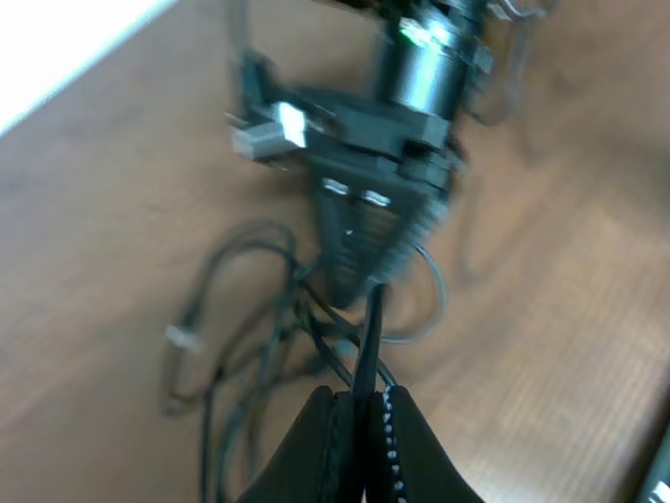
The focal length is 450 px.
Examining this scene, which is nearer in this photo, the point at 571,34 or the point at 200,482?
the point at 200,482

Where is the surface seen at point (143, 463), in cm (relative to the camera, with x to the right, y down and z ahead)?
(-14.1, 15.6, 34.0)

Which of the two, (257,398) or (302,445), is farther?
(257,398)

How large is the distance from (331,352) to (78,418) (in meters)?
0.208

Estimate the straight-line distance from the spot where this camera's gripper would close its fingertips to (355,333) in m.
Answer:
0.262

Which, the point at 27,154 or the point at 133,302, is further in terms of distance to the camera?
the point at 27,154

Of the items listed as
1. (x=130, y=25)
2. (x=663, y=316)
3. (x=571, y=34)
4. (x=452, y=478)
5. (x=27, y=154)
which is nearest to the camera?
(x=452, y=478)

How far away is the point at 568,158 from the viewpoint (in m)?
0.393

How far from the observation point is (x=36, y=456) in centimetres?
36.0

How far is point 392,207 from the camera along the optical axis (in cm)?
20.6

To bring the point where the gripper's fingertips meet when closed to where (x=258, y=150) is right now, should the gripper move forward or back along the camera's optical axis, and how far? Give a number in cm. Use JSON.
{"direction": "forward", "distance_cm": 16.9}

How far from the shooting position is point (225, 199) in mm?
448

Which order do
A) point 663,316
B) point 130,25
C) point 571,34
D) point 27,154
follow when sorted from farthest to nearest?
point 130,25
point 27,154
point 571,34
point 663,316

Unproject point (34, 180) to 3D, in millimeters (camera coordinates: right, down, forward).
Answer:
(-331, -78, 517)

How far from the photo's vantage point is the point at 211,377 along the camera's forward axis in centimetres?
36.2

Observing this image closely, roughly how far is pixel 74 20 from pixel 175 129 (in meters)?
0.231

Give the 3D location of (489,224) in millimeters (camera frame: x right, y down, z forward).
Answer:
(131, -23, 378)

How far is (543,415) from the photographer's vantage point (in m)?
0.300

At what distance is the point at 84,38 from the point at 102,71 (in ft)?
0.186

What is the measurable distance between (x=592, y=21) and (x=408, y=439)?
21.84 inches

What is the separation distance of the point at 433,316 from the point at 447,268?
0.043 m

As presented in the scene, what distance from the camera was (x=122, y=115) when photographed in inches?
21.42

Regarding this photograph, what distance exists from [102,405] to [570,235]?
1.313 ft

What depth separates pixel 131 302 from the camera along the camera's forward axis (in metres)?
0.411

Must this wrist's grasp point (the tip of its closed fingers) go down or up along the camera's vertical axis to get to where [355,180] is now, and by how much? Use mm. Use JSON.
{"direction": "up", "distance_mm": 66}

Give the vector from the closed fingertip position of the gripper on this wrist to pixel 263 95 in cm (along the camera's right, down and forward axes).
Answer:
(-4.4, -11.9, 15.6)

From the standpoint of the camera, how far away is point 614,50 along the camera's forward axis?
44.4cm
